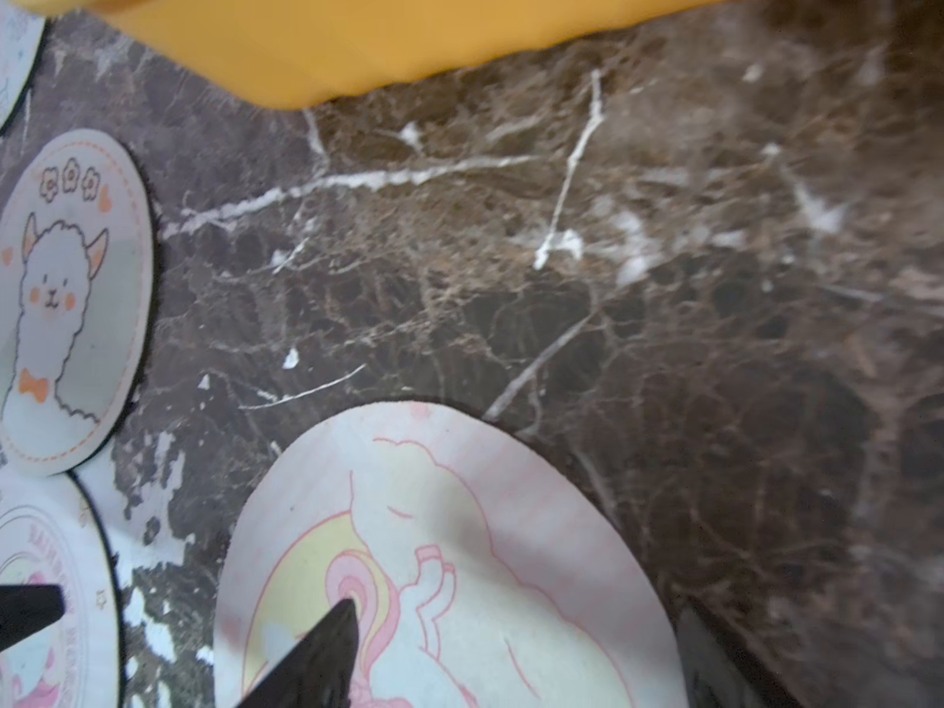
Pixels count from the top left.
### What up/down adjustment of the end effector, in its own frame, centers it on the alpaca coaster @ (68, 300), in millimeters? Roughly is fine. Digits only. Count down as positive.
-16

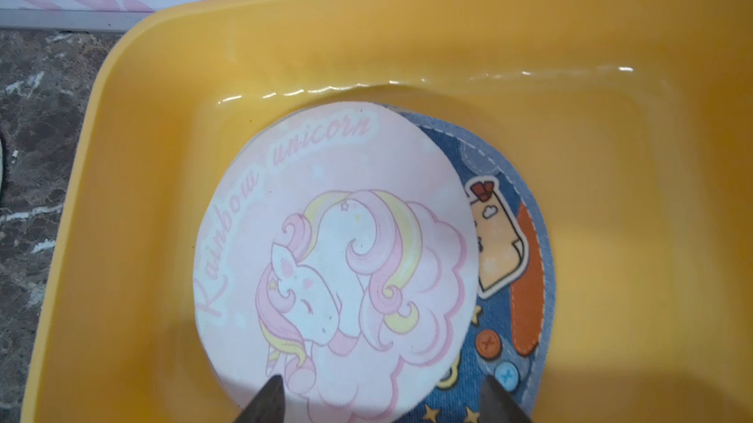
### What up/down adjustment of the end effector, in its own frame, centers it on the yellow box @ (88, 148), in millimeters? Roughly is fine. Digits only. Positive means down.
-29

